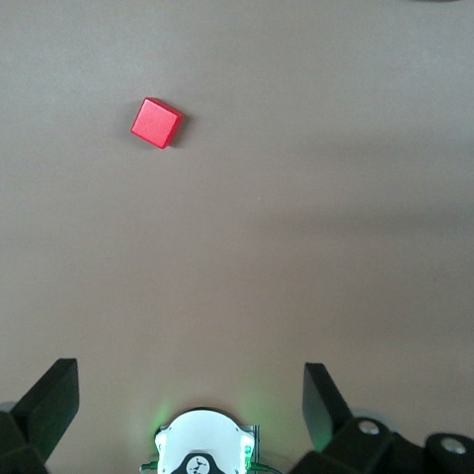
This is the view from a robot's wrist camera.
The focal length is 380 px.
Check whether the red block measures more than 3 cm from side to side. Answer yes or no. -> Yes.
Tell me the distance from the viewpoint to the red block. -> 49.2 cm or so.
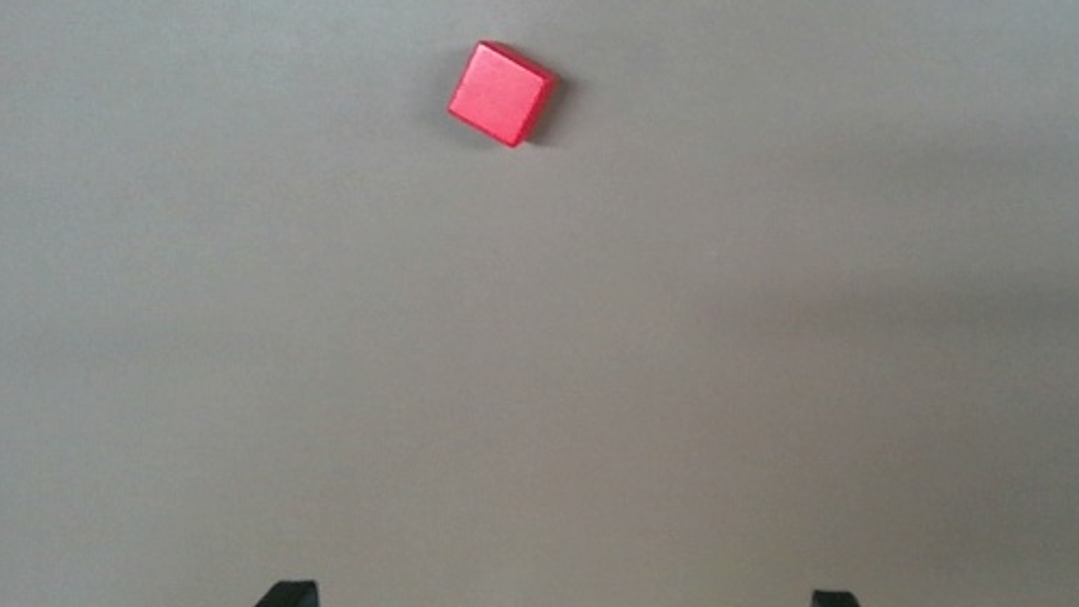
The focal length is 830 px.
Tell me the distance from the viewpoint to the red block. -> 51.5 cm or so.
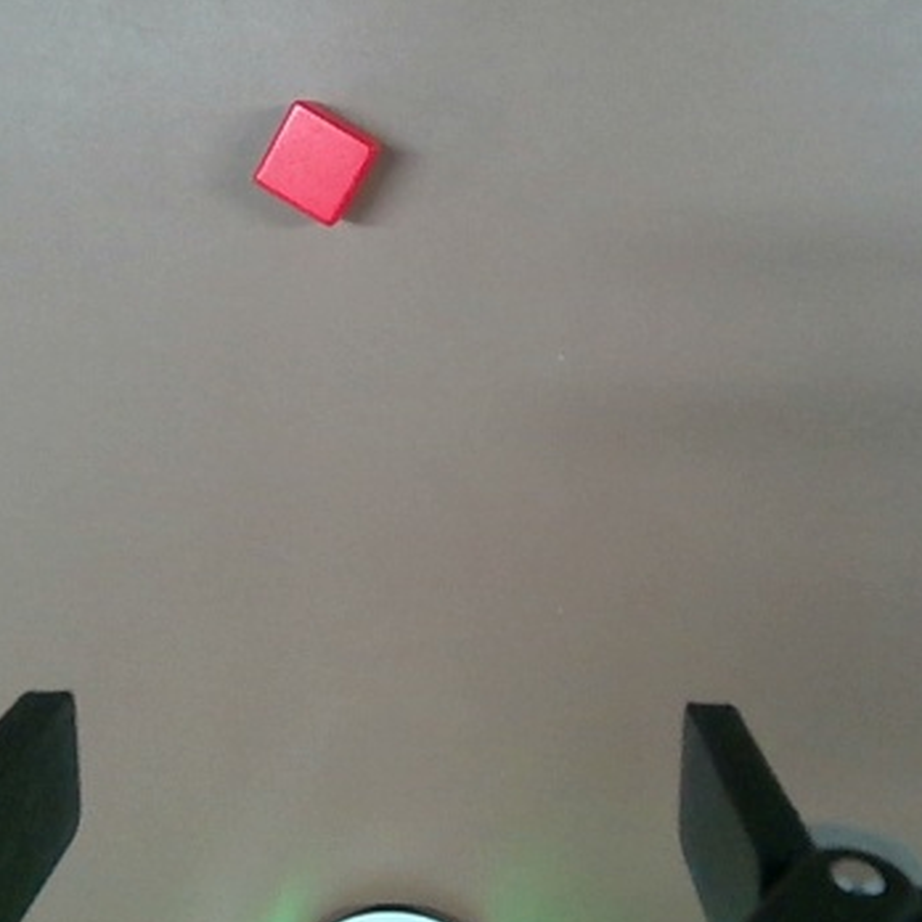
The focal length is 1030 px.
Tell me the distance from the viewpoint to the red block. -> 54.1 cm or so.
